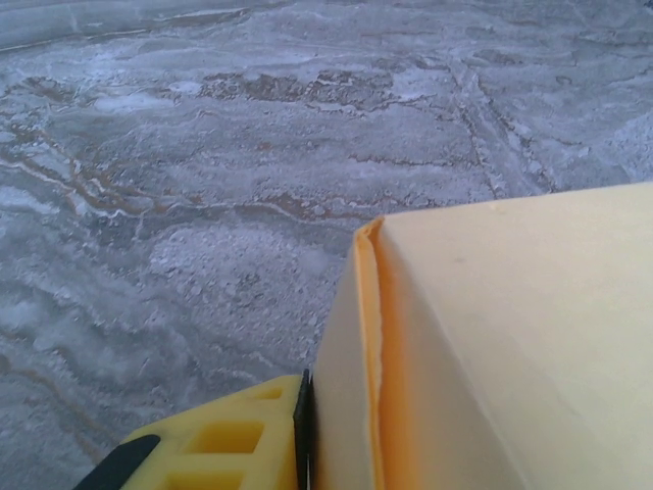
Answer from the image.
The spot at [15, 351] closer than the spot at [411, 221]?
no

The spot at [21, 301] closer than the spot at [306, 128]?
yes

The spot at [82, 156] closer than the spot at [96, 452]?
no

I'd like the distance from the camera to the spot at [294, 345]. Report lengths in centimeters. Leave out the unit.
14.4

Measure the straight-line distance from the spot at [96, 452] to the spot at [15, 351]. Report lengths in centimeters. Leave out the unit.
4.5

